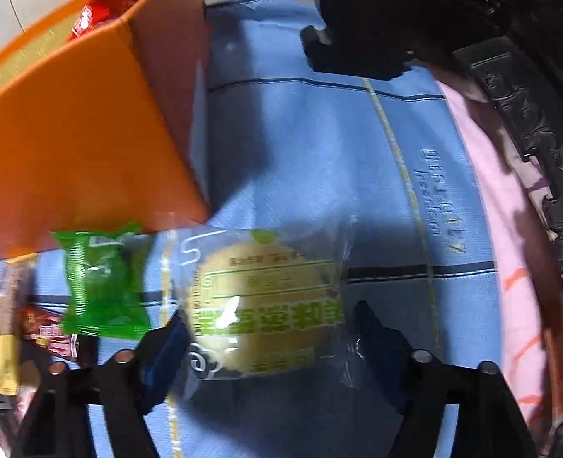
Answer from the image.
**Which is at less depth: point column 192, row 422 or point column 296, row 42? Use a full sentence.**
Between point column 296, row 42 and point column 192, row 422, the nearer to the camera turns out to be point column 192, row 422.

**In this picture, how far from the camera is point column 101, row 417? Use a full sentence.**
In camera coordinates, point column 101, row 417 has a depth of 93 mm.

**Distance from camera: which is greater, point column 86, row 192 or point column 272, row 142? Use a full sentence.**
Ranking point column 86, row 192 and point column 272, row 142 by depth, the farther comes out as point column 272, row 142.

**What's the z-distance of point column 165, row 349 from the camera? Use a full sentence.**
The range from the camera to point column 165, row 349 is 76 mm.

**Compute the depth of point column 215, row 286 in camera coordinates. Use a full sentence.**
The distance from the camera to point column 215, row 286 is 92 mm.

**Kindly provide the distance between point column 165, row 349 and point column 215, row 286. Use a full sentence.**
The straight-line distance between point column 165, row 349 and point column 215, row 286 is 30 mm.

